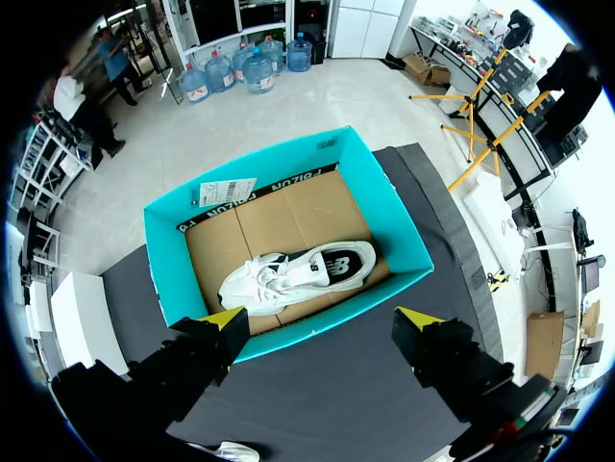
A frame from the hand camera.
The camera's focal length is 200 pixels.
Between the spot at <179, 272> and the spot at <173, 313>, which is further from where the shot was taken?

the spot at <179, 272>

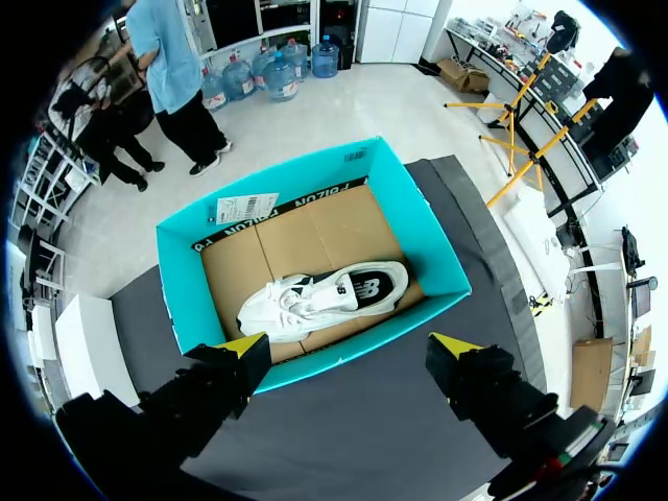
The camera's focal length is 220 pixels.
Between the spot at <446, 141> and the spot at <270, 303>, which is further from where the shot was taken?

the spot at <446, 141>

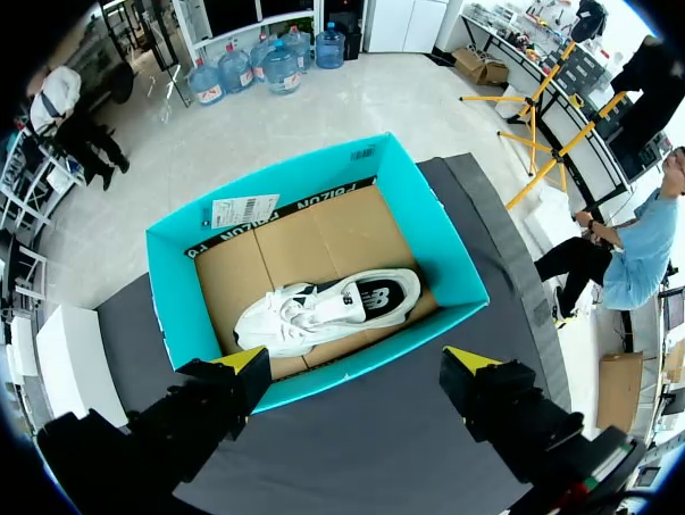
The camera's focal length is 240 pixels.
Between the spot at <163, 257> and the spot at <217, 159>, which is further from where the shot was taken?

the spot at <217, 159>

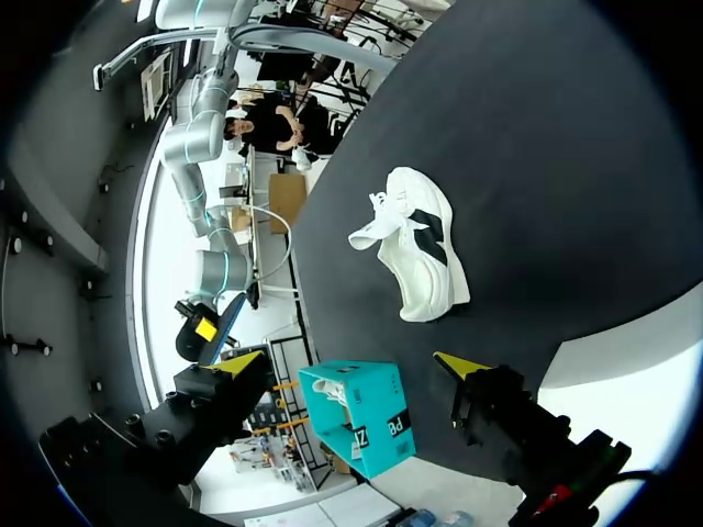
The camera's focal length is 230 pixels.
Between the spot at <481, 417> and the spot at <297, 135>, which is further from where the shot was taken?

the spot at <297, 135>

